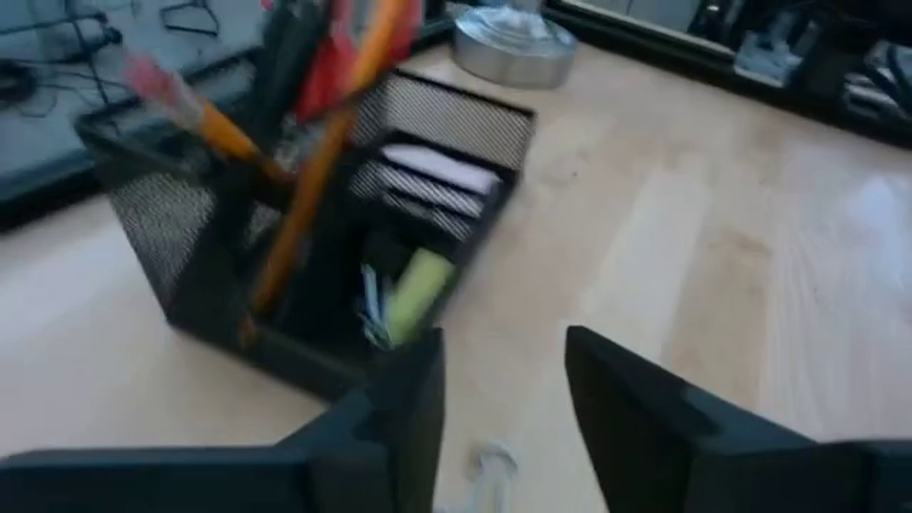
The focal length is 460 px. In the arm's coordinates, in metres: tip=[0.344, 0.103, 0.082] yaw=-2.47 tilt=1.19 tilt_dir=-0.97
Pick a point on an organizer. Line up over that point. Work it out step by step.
Organizer: at (214, 227)
Going straight down, the gripper lands at: (445, 494)
Offset right in the image: about -0.091 m
Offset up in the image: about 0.053 m
Image right, in the arm's axes = (cos(yaw), sin(yaw)) = (cos(-2.47), sin(-2.47)) = (-0.783, -0.622)
Image up, in the arm's axes = (-sin(yaw), cos(yaw)) = (0.622, -0.783)
Move = offset right * image right + offset up * image up = -0.091 * (-0.783, -0.622) + 0.053 * (0.622, -0.783) = (0.104, 0.015) m
Target = tip + move = (0.344, 0.103) + (0.104, 0.015) = (0.448, 0.118) m
Length of the move = sqrt(0.104^2 + 0.015^2) = 0.105 m
Lined up before moving (within 0.02 m)? 0.105 >= 0.02, so no
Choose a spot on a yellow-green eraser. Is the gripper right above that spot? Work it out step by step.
Yellow-green eraser: at (421, 291)
Going straight down, the gripper lands at: (445, 494)
Offset right in the image: about -0.017 m
Offset up in the image: about 0.086 m
Image right, in the arm's axes = (cos(yaw), sin(yaw)) = (cos(-2.47), sin(-2.47)) = (-0.783, -0.622)
Image up, in the arm's axes = (-sin(yaw), cos(yaw)) = (0.622, -0.783)
Move = offset right * image right + offset up * image up = -0.017 * (-0.783, -0.622) + 0.086 * (0.622, -0.783) = (0.067, -0.057) m
Target = tip + move = (0.344, 0.103) + (0.067, -0.057) = (0.411, 0.046) m
Length of the move = sqrt(0.067^2 + (-0.057)^2) = 0.088 m
Lined up (within 0.02 m)? 0.088 >= 0.02, so no
